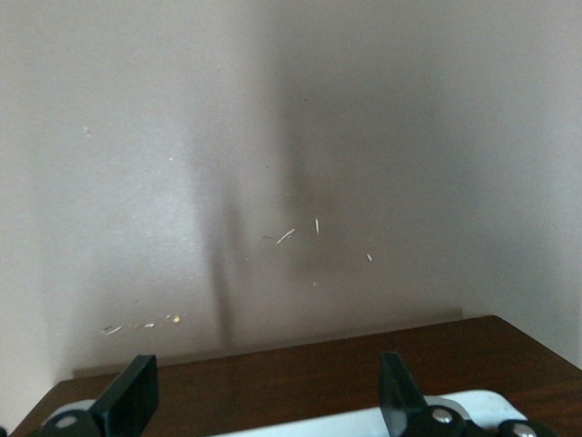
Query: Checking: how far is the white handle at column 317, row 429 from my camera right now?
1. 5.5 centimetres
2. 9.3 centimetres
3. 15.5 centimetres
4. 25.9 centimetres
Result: 3
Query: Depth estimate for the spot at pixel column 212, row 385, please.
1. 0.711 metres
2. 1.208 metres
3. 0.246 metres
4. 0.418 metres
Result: 3
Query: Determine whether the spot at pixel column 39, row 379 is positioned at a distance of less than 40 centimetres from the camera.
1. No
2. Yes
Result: 2
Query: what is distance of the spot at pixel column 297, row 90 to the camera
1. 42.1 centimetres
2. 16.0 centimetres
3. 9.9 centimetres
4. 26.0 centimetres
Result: 4
